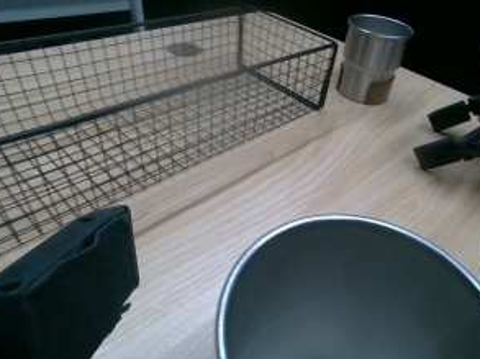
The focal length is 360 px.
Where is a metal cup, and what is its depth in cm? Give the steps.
Location: (374, 69)
Edges: (344, 54), (400, 65)
Size in the image = sqrt((400 - 344)^2 + (65 - 54)^2) = 57 px
Actual size ≈ 6.7 cm
Distance = focal length * actual size / size in the image = 360 * 6.7 / 57 = 42.3 cm
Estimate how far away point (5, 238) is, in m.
0.235
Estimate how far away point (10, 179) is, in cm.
27.4
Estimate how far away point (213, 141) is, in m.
0.345
